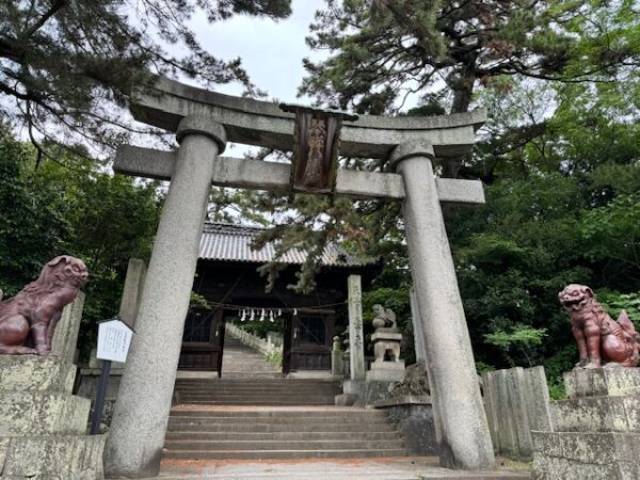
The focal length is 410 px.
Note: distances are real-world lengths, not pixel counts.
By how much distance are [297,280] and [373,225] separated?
5022mm

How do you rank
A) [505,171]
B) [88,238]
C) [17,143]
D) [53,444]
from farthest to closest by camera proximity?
[505,171] > [88,238] > [17,143] > [53,444]

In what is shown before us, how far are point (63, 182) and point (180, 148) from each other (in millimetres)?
4826

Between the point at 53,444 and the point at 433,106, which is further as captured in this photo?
the point at 433,106

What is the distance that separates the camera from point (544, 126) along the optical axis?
1329 centimetres

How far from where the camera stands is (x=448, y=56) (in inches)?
471

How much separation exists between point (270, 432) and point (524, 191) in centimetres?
945

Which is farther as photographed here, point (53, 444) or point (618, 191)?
point (618, 191)

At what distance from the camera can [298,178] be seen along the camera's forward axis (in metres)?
6.12

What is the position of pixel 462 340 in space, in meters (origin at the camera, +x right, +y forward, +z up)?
(1.89, 5.49, -1.34)

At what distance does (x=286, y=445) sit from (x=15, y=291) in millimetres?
5200

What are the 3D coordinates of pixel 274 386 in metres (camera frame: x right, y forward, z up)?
(-1.49, 13.56, -4.81)

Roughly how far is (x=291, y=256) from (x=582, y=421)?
13434mm

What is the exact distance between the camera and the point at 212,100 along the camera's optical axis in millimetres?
6145

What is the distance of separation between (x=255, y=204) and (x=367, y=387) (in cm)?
553

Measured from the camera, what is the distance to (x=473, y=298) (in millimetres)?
11297

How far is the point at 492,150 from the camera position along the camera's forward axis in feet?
46.9

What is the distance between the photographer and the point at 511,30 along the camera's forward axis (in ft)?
32.1

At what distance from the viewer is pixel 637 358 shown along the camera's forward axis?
370 centimetres

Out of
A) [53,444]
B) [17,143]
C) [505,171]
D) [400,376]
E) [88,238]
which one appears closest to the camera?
[53,444]

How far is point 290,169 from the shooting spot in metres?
6.20

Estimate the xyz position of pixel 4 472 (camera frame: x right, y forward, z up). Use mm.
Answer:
(-2205, 2891, -1623)
